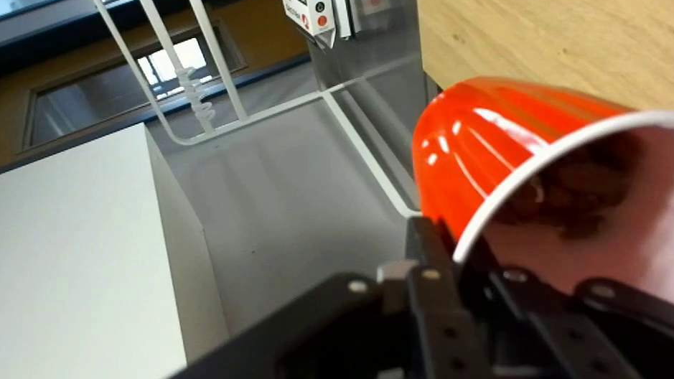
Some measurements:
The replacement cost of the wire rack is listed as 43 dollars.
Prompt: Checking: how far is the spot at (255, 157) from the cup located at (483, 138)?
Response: Around 139.0 cm

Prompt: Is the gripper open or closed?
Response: The gripper appears to be closed on the rim of an object.

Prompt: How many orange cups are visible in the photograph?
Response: There is one orange cup visible.

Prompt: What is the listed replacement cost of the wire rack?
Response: 43 dollars.

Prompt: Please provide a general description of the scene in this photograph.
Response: A dark mechanical gripper is in the foreground beside a tilted, glossy orange-red vessel with a pale interior and some brown contents. Behind it are a grey surface, a white wire rack, a large white block-like object and part of a light wooden surface. A window is visible in the background at the upper left.

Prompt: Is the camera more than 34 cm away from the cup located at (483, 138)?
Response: No

